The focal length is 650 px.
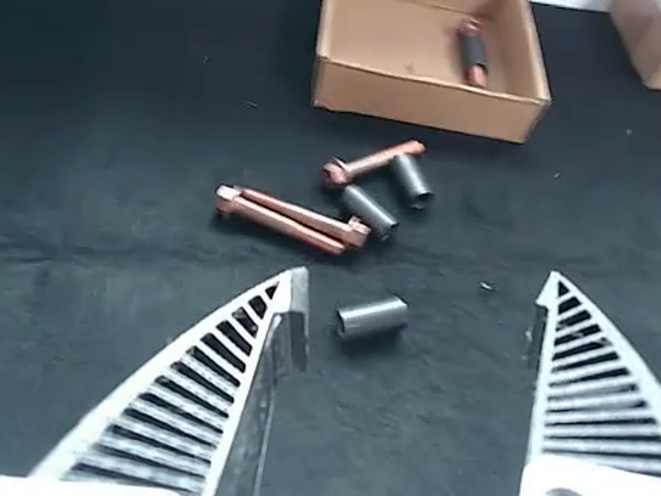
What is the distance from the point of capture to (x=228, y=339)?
109 mm

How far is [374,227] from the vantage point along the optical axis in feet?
1.266

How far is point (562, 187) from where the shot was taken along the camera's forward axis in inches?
17.77

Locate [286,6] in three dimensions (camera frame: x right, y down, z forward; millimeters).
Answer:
(-36, -195, 518)

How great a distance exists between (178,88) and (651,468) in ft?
1.352

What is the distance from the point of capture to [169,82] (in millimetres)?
445

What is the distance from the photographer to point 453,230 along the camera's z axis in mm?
412

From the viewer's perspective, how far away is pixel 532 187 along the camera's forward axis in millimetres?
446

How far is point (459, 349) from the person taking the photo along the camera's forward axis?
361 mm

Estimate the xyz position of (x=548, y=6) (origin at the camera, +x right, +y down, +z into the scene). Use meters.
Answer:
(0.204, -0.226, 0.590)

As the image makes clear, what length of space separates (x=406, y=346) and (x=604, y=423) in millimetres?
269

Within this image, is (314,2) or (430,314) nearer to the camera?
(430,314)

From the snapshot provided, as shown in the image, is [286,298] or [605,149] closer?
[286,298]

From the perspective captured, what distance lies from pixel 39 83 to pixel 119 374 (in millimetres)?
212

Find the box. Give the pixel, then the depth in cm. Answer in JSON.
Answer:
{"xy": [379, 99], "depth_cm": 43.8}

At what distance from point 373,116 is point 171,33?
16.0 centimetres

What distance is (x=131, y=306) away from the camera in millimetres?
342

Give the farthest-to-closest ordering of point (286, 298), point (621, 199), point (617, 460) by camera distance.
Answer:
point (621, 199) → point (286, 298) → point (617, 460)
